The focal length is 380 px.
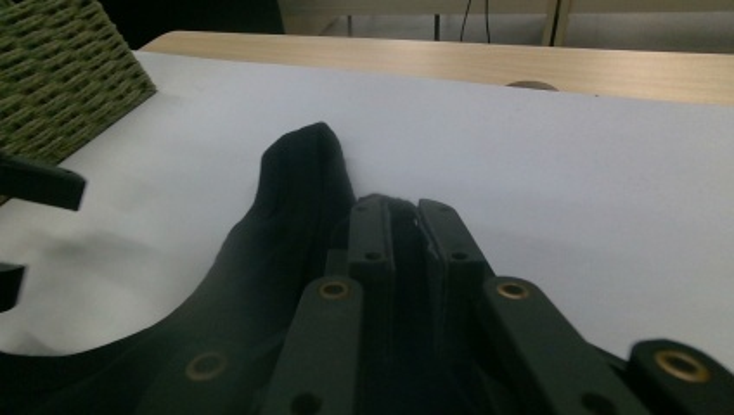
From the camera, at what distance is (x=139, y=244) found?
0.243m

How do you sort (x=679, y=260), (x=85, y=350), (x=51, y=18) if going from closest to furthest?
1. (x=679, y=260)
2. (x=85, y=350)
3. (x=51, y=18)

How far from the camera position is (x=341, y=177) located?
0.230 m

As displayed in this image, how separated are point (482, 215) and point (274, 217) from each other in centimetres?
11.8

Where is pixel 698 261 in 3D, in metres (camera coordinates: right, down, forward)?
(0.151, 0.025, 0.170)

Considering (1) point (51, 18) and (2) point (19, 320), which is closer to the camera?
(2) point (19, 320)

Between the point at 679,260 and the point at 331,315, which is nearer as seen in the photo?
the point at 331,315

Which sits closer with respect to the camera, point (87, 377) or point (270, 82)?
point (87, 377)

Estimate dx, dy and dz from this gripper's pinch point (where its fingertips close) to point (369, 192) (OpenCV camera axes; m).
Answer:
(-0.007, -0.015, 0.123)

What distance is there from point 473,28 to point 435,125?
1390mm

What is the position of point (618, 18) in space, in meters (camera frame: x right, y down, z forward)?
(0.854, -0.639, 1.261)

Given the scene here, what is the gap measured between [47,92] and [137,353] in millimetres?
264

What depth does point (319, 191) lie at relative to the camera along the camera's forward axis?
22.3cm

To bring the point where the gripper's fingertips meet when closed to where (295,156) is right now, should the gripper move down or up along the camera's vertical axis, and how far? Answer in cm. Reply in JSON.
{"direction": "up", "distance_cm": 3.9}

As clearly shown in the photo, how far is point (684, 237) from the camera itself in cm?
17.9

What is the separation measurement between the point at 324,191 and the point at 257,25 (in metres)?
1.217

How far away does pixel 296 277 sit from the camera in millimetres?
190

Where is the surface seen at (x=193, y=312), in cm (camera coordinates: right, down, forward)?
(-8.9, 5.4, 19.1)

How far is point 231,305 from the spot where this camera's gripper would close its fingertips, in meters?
0.117

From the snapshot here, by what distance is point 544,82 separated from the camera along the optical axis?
0.313m

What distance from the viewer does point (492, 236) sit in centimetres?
19.9

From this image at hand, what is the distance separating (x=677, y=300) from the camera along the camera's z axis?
6.33 inches

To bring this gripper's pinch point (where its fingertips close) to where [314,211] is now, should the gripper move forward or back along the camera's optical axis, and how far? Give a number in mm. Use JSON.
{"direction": "forward", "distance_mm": 102}

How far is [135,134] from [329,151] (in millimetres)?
213

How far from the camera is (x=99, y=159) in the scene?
0.322 m

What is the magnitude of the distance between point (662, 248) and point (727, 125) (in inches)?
4.20

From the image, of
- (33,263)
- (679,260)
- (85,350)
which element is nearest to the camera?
(679,260)
